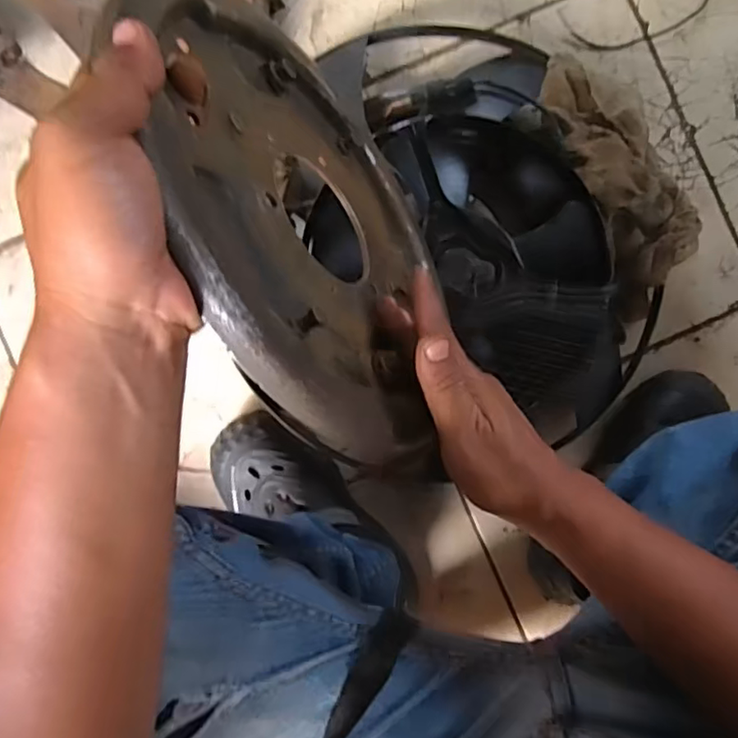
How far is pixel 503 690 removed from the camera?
36.3 cm

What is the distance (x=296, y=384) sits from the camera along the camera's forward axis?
0.27 m

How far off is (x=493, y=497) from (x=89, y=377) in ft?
0.64

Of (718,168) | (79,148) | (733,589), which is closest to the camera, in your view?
(79,148)

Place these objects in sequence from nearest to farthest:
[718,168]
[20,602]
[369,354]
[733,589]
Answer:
[20,602], [733,589], [369,354], [718,168]

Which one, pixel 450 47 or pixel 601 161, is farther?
pixel 450 47

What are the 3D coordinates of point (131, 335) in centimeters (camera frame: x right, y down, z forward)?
(-8.5, -1.4, 23.1)

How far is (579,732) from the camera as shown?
0.33m

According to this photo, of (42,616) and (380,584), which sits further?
(380,584)

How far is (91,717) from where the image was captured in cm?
23.8

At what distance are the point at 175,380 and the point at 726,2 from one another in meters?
0.69

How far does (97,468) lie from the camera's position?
0.764 feet

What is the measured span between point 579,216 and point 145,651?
1.521 ft

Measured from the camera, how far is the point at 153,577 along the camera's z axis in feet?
0.85

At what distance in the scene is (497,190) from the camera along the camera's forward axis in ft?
1.89

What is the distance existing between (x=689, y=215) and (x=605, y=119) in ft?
0.42

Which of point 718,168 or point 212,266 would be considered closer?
point 212,266

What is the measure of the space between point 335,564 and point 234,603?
18.4 centimetres

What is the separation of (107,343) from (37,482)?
2.17 inches

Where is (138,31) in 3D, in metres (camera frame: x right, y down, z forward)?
(-0.087, -0.131, 0.231)

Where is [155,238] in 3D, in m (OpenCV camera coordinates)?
(-0.076, -0.049, 0.225)

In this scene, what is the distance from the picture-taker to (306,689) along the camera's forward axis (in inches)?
13.16

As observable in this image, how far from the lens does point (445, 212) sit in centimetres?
51.9
